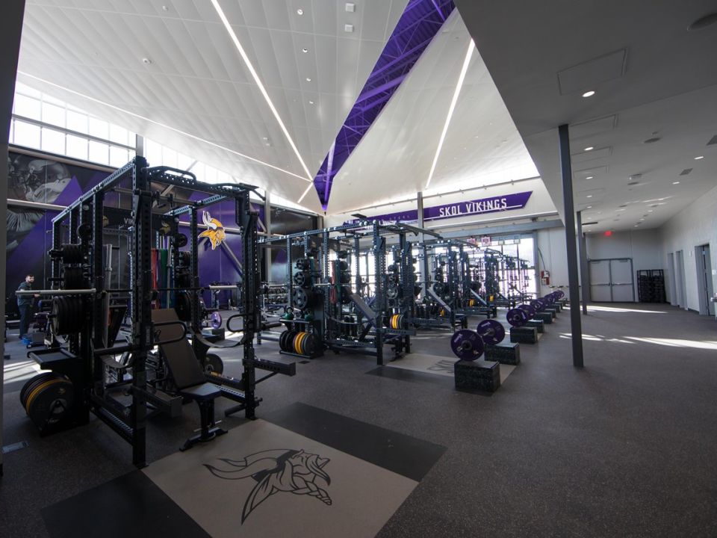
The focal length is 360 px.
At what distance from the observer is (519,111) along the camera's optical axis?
14.7 ft

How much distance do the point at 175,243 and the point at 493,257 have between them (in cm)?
1001

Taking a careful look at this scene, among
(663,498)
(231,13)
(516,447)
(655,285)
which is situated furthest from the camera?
(655,285)

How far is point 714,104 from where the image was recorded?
4.57 m

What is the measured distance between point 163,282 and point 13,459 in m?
2.52

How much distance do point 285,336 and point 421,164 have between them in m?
9.08

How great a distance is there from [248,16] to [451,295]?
284 inches

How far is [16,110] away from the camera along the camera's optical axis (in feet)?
29.8

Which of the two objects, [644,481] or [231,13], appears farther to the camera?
[231,13]

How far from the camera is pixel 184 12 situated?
510 cm

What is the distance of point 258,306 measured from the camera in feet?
10.8

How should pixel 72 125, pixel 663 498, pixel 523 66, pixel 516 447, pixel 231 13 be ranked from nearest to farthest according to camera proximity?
pixel 663 498, pixel 516 447, pixel 523 66, pixel 231 13, pixel 72 125

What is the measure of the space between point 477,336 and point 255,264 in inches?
105

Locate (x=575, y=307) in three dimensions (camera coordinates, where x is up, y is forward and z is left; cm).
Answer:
(-48, 488, -267)

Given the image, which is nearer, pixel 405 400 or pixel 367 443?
pixel 367 443

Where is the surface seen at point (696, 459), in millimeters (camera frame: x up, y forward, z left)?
(-1241, 2621, -2163)

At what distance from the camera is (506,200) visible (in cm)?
1536

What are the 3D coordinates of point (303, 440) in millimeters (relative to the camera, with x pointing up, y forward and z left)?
(-1297, 2678, 436)

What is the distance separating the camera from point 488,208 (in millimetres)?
15842

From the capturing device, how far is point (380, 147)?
10.8 meters

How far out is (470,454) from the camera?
8.35 ft

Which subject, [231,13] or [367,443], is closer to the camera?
[367,443]

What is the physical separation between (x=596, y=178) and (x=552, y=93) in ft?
13.6
